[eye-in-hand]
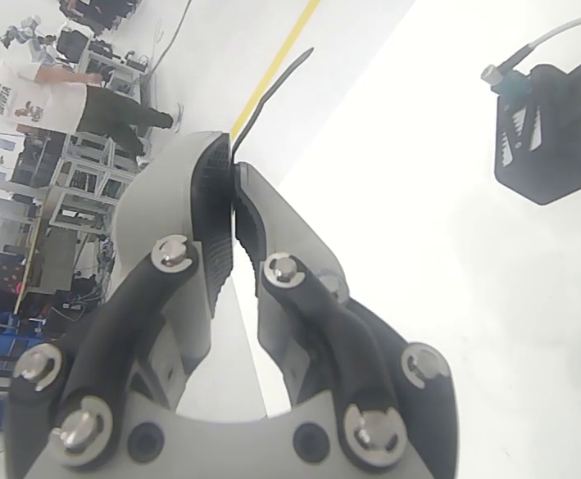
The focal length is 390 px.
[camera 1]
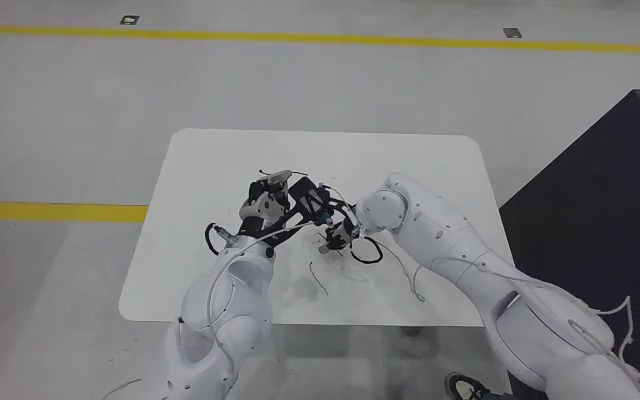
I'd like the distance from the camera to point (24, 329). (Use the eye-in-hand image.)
From the lens, point (24, 329) is about 4.58 meters away.
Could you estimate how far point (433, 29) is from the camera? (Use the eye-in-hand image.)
The camera sees point (433, 29) at a depth of 0.47 meters.
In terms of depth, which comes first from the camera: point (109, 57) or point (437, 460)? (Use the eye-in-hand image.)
Of point (109, 57) and point (437, 460), the shallower in depth is point (437, 460).
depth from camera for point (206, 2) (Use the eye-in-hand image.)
Seen from the camera, point (206, 2) lies at a depth of 3.32 meters.
